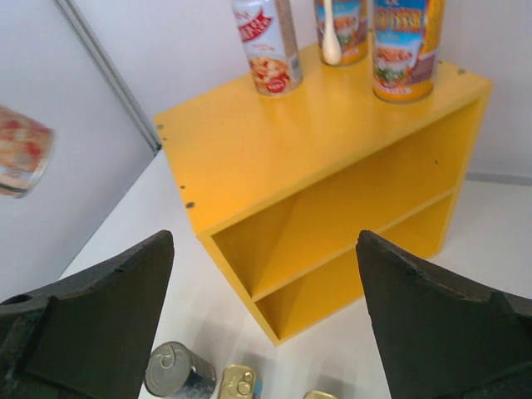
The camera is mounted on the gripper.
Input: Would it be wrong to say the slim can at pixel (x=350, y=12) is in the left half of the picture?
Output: yes
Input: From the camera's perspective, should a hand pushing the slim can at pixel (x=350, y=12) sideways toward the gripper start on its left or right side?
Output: right
